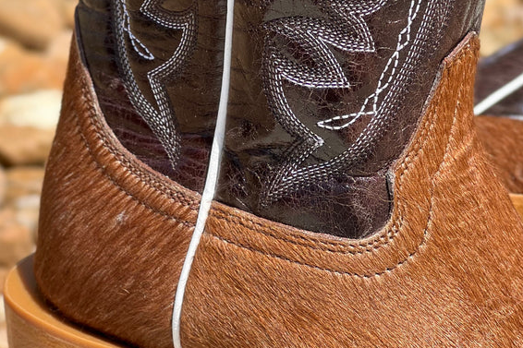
Depth estimate for the heel counter at x=109, y=226, please.
[A] 506 mm [B] 2416 mm [C] 5276 mm [D] 1106 mm
Answer:
[A] 506 mm
Depth estimate for the surface at x=139, y=119, please.
[A] 833 mm [B] 506 mm [C] 186 mm [D] 307 mm
Answer:
[B] 506 mm
Depth estimate for the surface at x=344, y=197, please.
[A] 1032 mm [B] 105 mm [C] 481 mm [D] 224 mm
Answer:
[C] 481 mm
Depth estimate for the surface at x=362, y=333, please.
[A] 477 mm [B] 263 mm [C] 864 mm [D] 1564 mm
Answer:
[A] 477 mm
